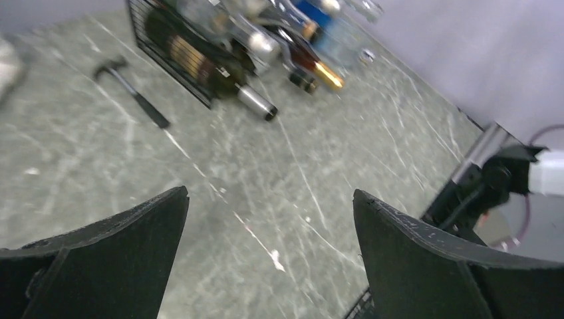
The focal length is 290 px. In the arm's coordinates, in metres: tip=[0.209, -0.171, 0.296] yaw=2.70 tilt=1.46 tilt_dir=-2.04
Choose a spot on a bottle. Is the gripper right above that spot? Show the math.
Bottle: pixel (222, 79)
Going straight down, the gripper lands at: (223, 284)
Gap right in the image ~ -0.043 m
Gap up in the image ~ 0.305 m
Image right, in the arm's axes = (cos(yaw), sin(yaw)) = (cos(2.70), sin(2.70)) = (-0.904, 0.427)
Image up, in the arm's axes = (-sin(yaw), cos(yaw)) = (-0.427, -0.904)
Move = gap right * image right + gap up * image up = -0.043 * (-0.904, 0.427) + 0.305 * (-0.427, -0.904) = (-0.091, -0.294) m
Target = tip + move = (0.209, -0.171) + (-0.091, -0.294) = (0.118, -0.465) m
Length of the move = sqrt((-0.091)**2 + (-0.294)**2) = 0.308 m
Lined up (within 0.02 m)? 0.308 >= 0.02, so no
